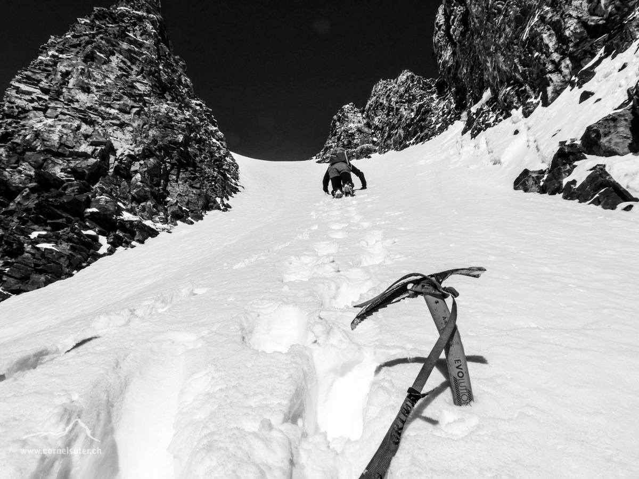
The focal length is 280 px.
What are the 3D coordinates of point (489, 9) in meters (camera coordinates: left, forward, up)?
(-11.36, 18.67, 15.38)

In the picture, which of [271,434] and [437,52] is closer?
[271,434]

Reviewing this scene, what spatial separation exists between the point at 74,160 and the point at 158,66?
45.2ft

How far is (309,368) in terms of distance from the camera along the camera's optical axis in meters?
2.14

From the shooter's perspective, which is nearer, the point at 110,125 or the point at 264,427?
the point at 264,427

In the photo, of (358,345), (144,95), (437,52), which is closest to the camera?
(358,345)

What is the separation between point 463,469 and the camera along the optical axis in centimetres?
136

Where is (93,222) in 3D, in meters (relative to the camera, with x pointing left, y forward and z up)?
(9.85, 12.18, 0.75)

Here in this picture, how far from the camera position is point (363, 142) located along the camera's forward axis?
64.8m

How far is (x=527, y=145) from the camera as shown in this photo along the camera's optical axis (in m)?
10.7

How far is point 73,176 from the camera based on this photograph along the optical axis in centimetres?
1269

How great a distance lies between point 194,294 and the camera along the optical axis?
4.03 metres

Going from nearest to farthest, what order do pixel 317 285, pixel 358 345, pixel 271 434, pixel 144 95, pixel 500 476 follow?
pixel 500 476, pixel 271 434, pixel 358 345, pixel 317 285, pixel 144 95

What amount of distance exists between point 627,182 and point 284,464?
809 cm

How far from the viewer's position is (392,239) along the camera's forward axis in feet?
18.0

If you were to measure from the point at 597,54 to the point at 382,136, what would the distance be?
164ft

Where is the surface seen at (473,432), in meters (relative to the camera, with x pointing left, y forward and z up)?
(-0.83, 1.52, -1.05)

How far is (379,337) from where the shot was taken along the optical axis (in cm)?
240

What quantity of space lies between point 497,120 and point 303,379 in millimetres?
18863

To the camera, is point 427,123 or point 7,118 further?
point 427,123

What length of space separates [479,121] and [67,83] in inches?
1008

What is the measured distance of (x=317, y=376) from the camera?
217 cm

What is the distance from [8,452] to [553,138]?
12.3 metres
